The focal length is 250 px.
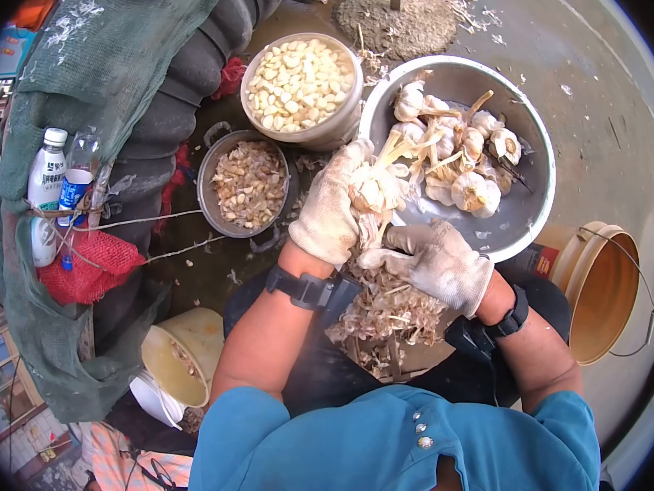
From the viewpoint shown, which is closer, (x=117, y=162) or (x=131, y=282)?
(x=117, y=162)

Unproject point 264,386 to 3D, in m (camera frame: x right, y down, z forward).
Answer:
(-0.072, 0.165, 0.257)

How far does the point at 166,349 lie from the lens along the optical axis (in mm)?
765

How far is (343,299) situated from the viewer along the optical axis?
11.63 inches

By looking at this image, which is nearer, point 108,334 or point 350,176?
point 350,176

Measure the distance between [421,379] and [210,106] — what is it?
102.0 centimetres

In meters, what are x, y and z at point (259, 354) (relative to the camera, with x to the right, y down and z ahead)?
(-0.073, 0.119, 0.252)

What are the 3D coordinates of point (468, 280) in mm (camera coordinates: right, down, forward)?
(137, 34, 216)

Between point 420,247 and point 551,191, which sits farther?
point 551,191

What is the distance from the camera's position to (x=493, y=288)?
0.709ft

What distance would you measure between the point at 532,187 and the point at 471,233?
0.136 m

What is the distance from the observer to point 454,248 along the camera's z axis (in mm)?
227

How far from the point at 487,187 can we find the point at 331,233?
255 millimetres

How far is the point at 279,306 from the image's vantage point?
0.254 m

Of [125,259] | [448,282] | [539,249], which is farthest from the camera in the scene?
[539,249]

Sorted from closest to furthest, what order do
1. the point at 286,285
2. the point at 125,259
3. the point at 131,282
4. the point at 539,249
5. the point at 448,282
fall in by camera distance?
the point at 448,282 → the point at 286,285 → the point at 125,259 → the point at 539,249 → the point at 131,282

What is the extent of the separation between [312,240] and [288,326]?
0.316ft

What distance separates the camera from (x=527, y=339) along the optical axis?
0.651ft

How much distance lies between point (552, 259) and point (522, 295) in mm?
337

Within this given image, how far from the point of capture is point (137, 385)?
713 millimetres

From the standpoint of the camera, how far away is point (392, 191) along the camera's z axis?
23.7 centimetres

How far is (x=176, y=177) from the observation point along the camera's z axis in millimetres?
768

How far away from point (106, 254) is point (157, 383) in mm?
702
